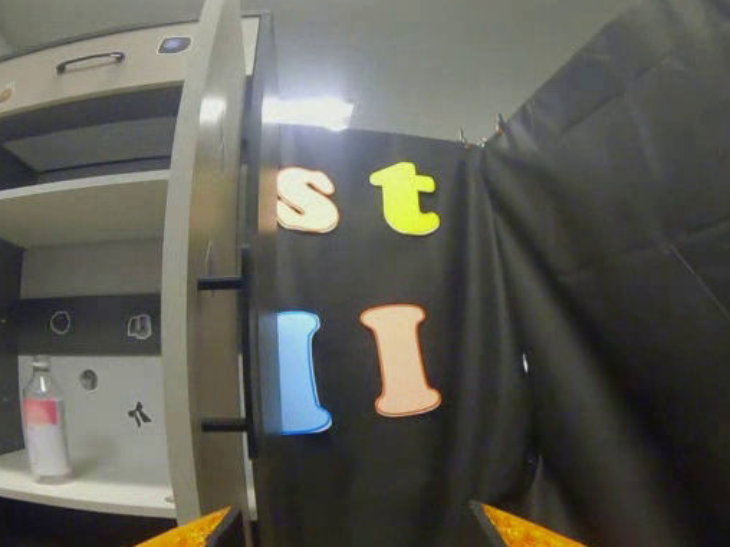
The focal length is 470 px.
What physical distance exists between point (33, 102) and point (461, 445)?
1190 millimetres

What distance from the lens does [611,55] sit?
2.576 feet

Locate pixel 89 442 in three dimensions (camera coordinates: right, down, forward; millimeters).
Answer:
(-518, 349, 688)

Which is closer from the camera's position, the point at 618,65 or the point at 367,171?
the point at 618,65

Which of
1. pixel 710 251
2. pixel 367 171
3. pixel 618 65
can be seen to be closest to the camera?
pixel 710 251

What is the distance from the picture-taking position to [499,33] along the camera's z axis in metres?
1.915

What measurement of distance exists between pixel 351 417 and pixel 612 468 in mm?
595

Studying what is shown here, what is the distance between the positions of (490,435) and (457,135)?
116.7cm

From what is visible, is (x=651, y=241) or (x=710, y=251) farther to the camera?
(x=651, y=241)

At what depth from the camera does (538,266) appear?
43.12 inches

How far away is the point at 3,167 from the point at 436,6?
1905 millimetres

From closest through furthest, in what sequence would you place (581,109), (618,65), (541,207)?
1. (618,65)
2. (581,109)
3. (541,207)

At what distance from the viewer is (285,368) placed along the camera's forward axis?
96.0 cm

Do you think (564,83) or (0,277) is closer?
(0,277)

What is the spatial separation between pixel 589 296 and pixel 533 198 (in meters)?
0.358

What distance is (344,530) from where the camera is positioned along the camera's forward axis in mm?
892

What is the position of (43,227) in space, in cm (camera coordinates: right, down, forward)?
(-55.8, -10.8, 65.3)

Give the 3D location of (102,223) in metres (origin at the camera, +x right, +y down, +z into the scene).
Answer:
(-0.444, -0.108, 0.684)

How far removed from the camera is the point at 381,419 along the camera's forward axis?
1.007 meters

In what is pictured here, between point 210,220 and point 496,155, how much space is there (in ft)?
3.788

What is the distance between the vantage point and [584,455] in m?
0.814

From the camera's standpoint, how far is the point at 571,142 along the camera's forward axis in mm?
954

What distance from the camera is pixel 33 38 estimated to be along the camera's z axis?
1.796 m
